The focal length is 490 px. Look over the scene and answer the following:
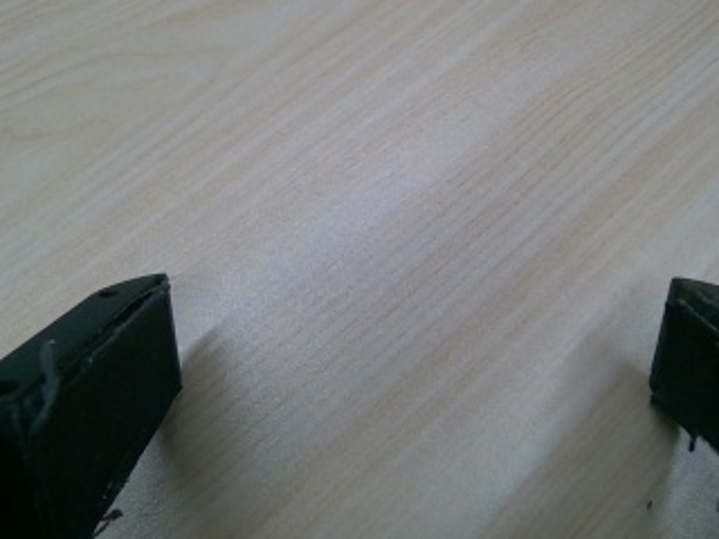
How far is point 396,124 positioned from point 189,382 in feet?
0.304

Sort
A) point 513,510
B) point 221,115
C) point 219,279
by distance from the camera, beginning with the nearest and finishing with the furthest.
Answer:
point 513,510 → point 219,279 → point 221,115

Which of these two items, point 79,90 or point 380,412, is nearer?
point 380,412

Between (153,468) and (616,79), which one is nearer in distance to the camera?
(153,468)

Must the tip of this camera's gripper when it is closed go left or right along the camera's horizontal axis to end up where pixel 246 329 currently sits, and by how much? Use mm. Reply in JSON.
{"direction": "left", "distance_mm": 41}

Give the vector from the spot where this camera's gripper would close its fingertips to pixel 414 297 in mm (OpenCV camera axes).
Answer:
(2, 0, 12)

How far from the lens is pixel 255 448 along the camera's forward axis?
0.113m

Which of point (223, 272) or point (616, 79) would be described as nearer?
point (223, 272)

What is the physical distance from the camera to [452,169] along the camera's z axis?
14.0 centimetres

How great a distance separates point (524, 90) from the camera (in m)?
0.151

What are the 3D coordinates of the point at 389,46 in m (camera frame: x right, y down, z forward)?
(0.010, -0.074, 0.160)

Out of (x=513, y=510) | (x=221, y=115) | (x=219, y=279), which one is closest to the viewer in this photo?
(x=513, y=510)

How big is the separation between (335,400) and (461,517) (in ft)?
0.124

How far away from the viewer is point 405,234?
0.132m

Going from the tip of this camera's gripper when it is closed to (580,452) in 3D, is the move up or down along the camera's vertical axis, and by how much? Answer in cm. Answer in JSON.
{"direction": "down", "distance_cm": 3.4}

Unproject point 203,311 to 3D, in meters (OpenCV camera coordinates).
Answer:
(-0.040, 0.011, 0.126)

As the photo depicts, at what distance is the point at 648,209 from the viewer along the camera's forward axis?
0.436ft

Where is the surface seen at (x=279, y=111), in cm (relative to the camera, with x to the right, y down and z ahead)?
(-2.5, -4.9, 15.1)

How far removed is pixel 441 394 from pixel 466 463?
0.053ft

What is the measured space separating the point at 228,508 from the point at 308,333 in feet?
0.141

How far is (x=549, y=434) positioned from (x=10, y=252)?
148mm

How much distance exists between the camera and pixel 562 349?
0.390ft

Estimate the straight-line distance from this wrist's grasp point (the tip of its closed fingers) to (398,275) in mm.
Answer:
16

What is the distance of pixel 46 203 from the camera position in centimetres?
14.0

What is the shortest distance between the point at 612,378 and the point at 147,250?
0.124 m

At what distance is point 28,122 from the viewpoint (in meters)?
0.153

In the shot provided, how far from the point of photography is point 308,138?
146mm
